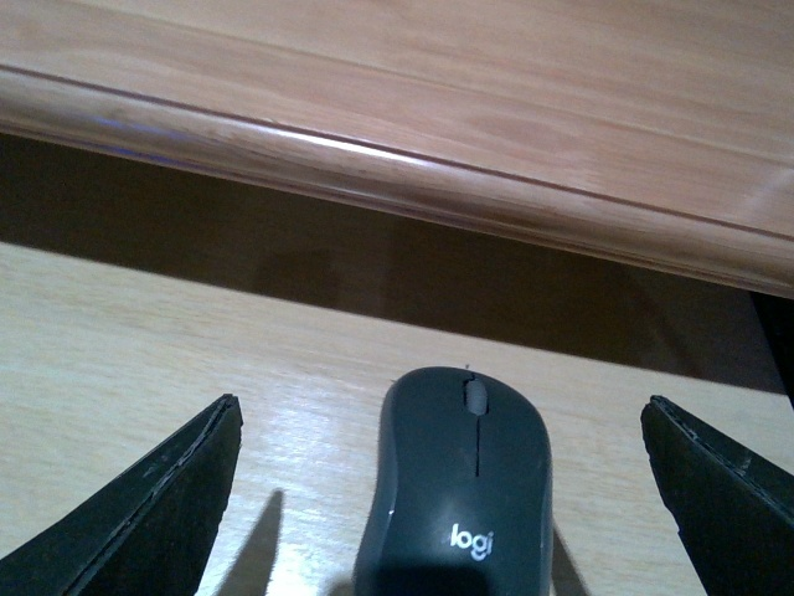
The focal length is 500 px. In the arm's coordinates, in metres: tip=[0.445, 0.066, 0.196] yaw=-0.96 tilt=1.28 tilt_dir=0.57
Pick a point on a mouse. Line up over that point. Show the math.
Mouse: at (452, 496)
Where the gripper would land: (407, 487)
Gap right in the image ≈ 0.012 m
Gap up in the image ≈ -0.002 m
Image right, in the arm's axes = (cos(yaw), sin(yaw)) = (cos(-0.96), sin(-0.96)) = (0.574, -0.819)
Image up, in the arm's axes = (-sin(yaw), cos(yaw)) = (0.819, 0.574)
Move = gap right × image right + gap up × image up = 0.012 × (0.574, -0.819) + (-0.002) × (0.819, 0.574) = (0.005, -0.011) m
New position = tip + move = (0.445, 0.066) + (0.005, -0.011) = (0.450, 0.055) m
Length of the move = √(0.005² + (-0.011)²) = 0.012 m
Lined up before moving (within 0.02 m)? 0.012 < 0.02, so yes
